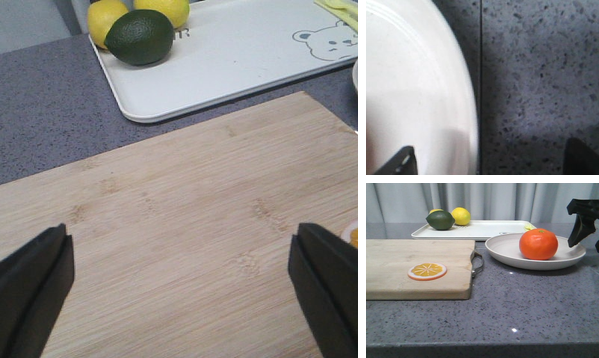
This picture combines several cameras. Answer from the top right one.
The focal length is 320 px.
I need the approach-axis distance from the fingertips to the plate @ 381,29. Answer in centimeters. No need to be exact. 7 centimeters forward.
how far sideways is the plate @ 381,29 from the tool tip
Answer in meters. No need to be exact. Roughly 0.06 meters left for the plate @ 381,29.
